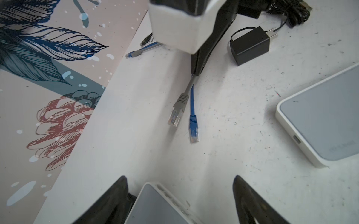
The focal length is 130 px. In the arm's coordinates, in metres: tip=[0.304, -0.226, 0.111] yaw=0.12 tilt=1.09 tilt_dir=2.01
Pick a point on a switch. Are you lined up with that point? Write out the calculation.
Switch: at (155, 205)
Where the gripper would land if it went straight down: (216, 184)
Error right in the image ≈ -0.078 m
Error up in the image ≈ -0.022 m
Image right, in the arm's axes = (cos(yaw), sin(yaw)) = (cos(0.12), sin(0.12)) = (0.993, 0.120)
Image up, in the arm's axes = (-sin(yaw), cos(yaw)) = (-0.120, 0.993)
Move = error right · image right + error up · image up = -0.078 · (0.993, 0.120) + (-0.022) · (-0.120, 0.993) = (-0.075, -0.031) m
Goal = tip + move = (0.304, -0.226) + (-0.075, -0.031) = (0.229, -0.257) m
Length of the move = √((-0.075)² + (-0.031)²) = 0.081 m
Lined up (within 0.02 m)? 0.081 ≥ 0.02, so no
